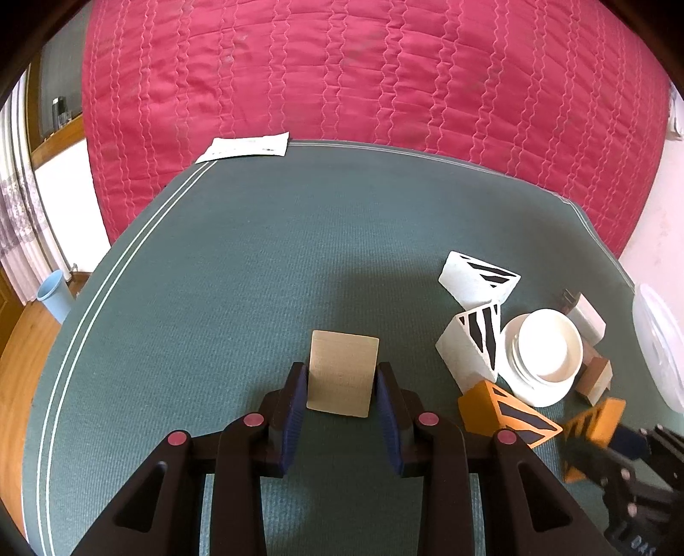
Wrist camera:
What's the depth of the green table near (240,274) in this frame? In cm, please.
18.1 centimeters
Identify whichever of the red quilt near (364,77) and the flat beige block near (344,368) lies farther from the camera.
the red quilt
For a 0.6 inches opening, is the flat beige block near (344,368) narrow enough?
nope
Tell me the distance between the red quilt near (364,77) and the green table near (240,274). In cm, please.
42.0 centimeters
